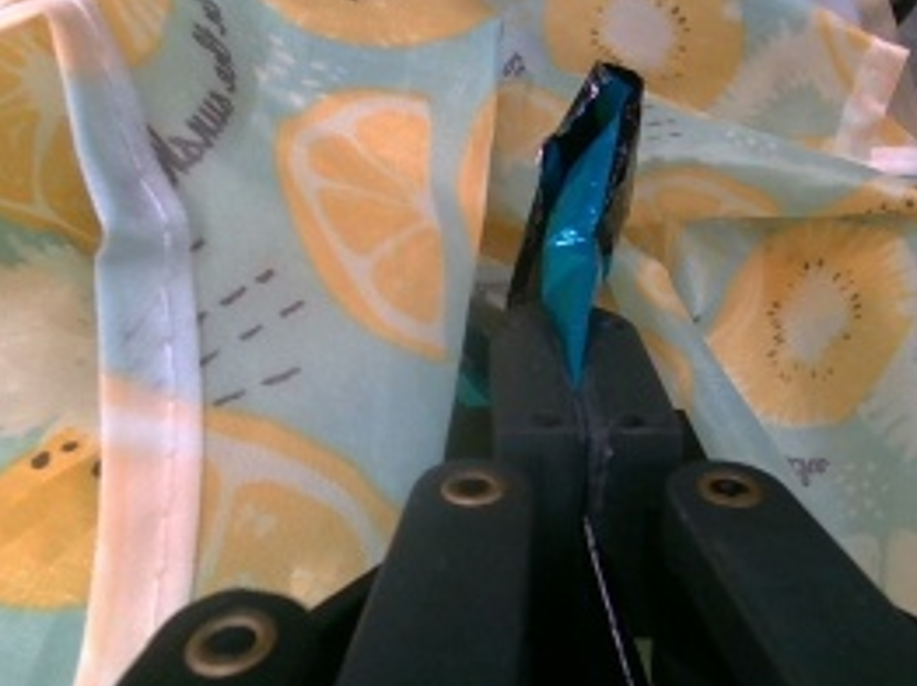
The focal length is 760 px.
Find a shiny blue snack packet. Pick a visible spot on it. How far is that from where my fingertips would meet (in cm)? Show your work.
Where the fingertips would meet: at (548, 369), depth ≈ 11.4 cm
Shiny blue snack packet: at (582, 197), depth ≈ 10.9 cm
Forward = object depth - fingertip depth = 10.9 - 11.4 = -0.5 cm
Right of the fingertips ≈ 0.5 cm
Down from the fingertips ≈ -2.5 cm
Straight-line distance = √(forward² + right² + down²) = √((-0.5)² + 0.5² + (-2.5)²) = 2.6 cm
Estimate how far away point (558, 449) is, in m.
0.081
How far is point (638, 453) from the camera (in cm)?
7.9
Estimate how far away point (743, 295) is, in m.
0.209
